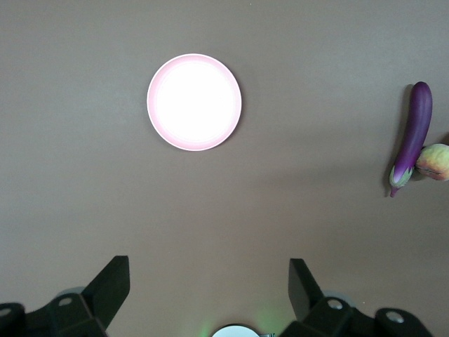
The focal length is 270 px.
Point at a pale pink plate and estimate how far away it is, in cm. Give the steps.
Position in the image: (193, 98)
Endpoints: (194, 54), (194, 150)
Span in the image = 150 − 54 = 96 px
Actual span ≈ 19.7 cm
Distance = focal length × actual span / span in the image = 270 × 19.7 / 96 = 55.4 cm
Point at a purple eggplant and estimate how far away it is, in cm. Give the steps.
Position in the image: (419, 109)
Endpoints: (400, 187), (426, 84)
Span in the image = √((426 − 400)² + (187 − 84)²) = 106 px
Actual span ≈ 22.2 cm
Distance = focal length × actual span / span in the image = 270 × 22.2 / 106 = 56.5 cm
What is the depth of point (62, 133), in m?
0.61
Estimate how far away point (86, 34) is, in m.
0.56
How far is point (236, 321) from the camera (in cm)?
71.0
